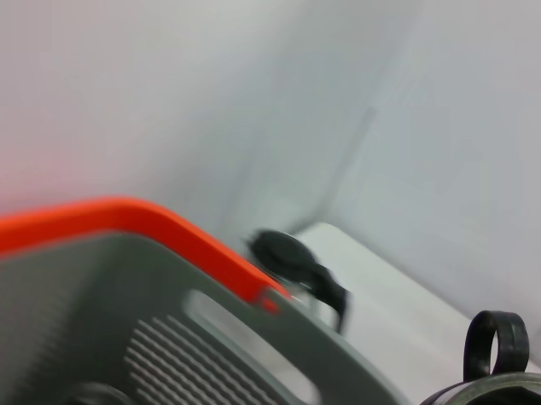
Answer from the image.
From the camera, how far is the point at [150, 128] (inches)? 15.2 in
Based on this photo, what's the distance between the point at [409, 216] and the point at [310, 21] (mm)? 443 mm
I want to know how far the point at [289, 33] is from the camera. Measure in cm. 48.7 cm
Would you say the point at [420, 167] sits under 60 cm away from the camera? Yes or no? no
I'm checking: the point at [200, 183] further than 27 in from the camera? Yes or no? no
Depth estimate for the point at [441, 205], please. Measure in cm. 82.7 cm
